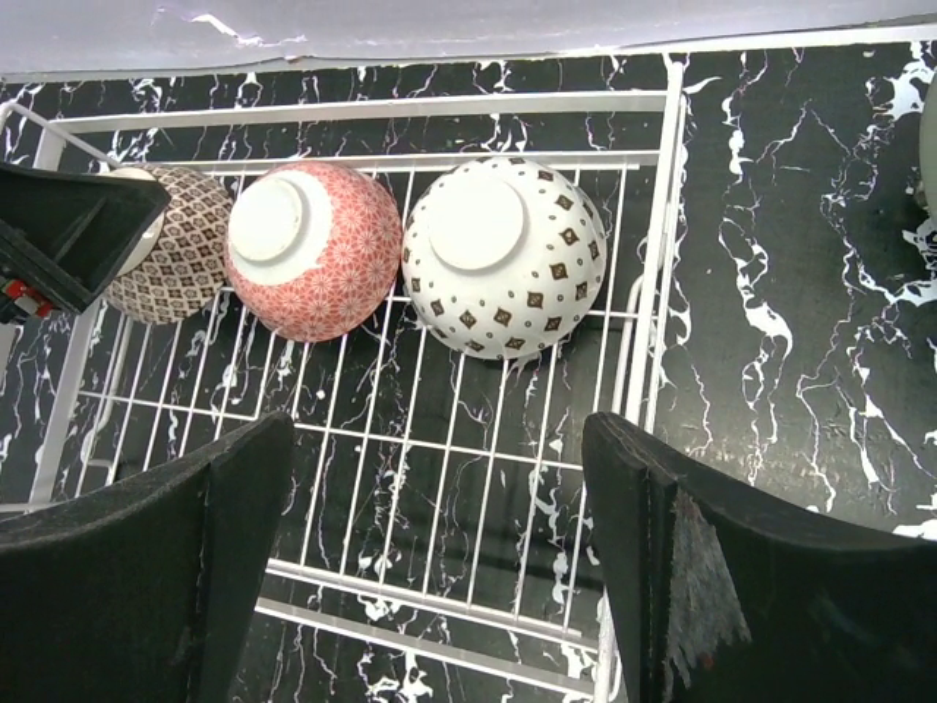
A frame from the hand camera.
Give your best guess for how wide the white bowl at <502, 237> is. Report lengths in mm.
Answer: approx. 107 mm
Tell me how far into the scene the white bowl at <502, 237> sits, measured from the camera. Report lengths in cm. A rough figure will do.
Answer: approx. 27 cm
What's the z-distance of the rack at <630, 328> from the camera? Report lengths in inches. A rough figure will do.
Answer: approx. 14 in
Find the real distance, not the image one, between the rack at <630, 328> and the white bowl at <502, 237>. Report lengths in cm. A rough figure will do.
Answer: approx. 11 cm
